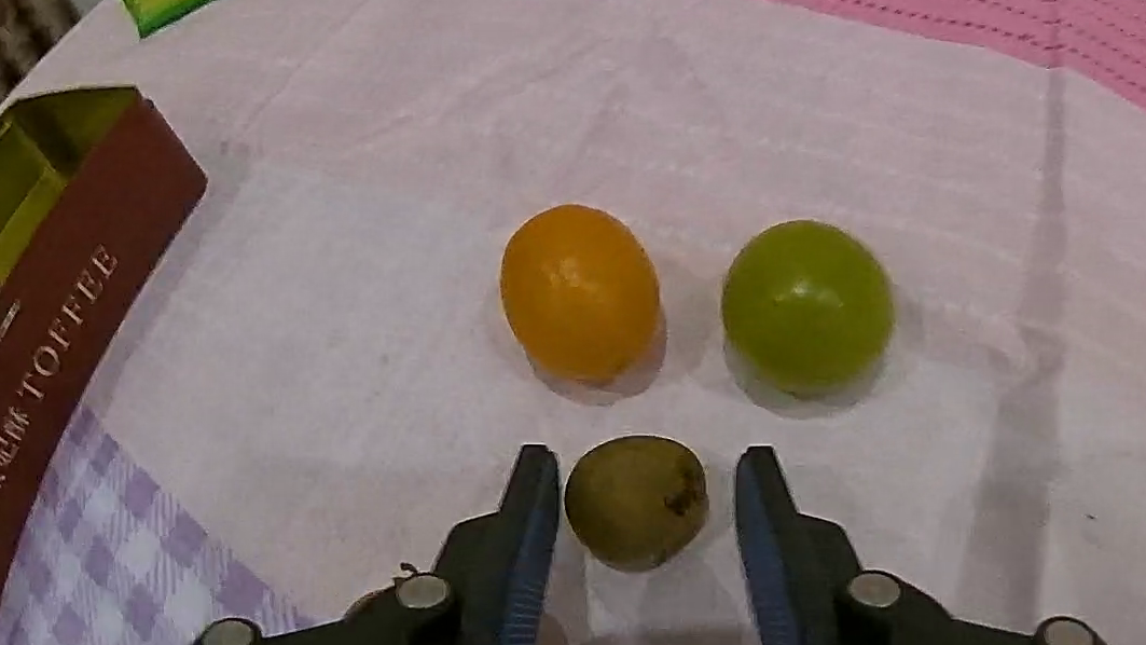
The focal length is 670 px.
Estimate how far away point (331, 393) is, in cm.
15.8
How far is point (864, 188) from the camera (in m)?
0.17
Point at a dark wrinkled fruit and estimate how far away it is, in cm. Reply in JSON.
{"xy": [634, 493], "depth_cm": 11.6}
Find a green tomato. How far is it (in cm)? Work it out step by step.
Position in the image: (808, 303)
Edge pixels: (746, 244), (869, 368)
Span in the image = sqrt((869 - 746)^2 + (368 - 244)^2) = 175 px
Physical span ≈ 3.5 cm
Distance from the camera = focal length * physical span / span in the image = 670 * 3.5 / 175 = 13.4 cm
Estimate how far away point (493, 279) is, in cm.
17.2
